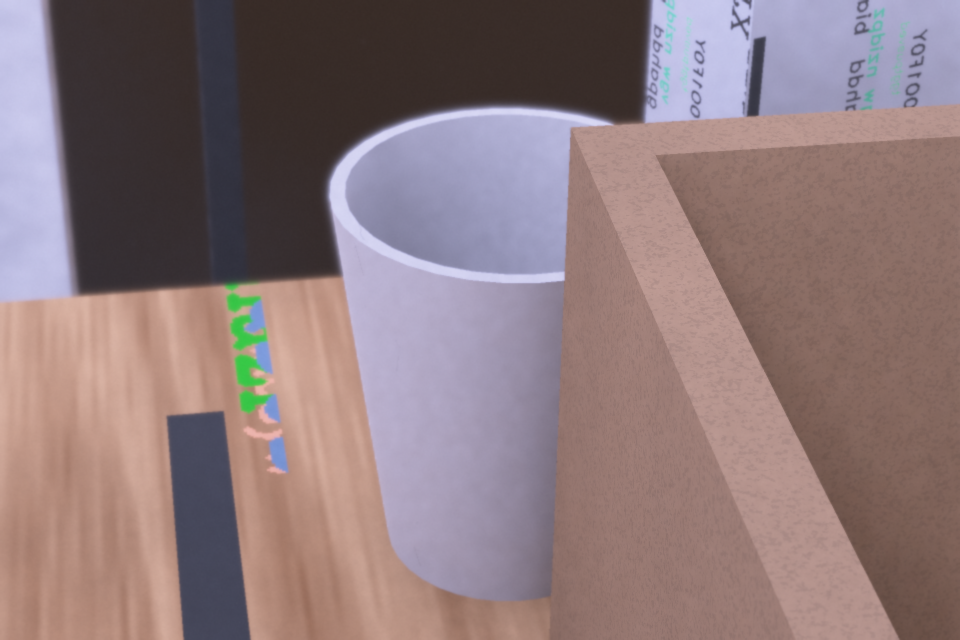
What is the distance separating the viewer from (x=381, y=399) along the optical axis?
39.9cm

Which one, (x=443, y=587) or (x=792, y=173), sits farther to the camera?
(x=443, y=587)

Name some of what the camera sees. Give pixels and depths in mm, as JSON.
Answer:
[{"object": "cup", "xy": [462, 336], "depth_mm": 374}]

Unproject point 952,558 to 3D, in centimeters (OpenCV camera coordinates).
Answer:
(8.6, 4.3, 37.6)

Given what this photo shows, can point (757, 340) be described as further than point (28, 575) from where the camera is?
No

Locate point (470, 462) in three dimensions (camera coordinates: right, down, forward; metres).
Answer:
(-0.002, 0.027, 0.393)

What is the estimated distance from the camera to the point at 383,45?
2.62 meters

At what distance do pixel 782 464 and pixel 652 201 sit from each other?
68mm

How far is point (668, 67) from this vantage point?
45.9 cm

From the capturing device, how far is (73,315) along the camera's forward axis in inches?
19.93

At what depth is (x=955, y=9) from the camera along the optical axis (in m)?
0.45

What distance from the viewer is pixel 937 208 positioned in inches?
13.20

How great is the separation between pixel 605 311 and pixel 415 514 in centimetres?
11.0

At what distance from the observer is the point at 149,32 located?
264.0 centimetres

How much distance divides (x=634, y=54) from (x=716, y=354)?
2362mm

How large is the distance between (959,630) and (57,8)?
244.7cm

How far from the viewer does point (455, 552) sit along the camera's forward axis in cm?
41.0

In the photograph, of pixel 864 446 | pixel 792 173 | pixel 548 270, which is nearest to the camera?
pixel 792 173
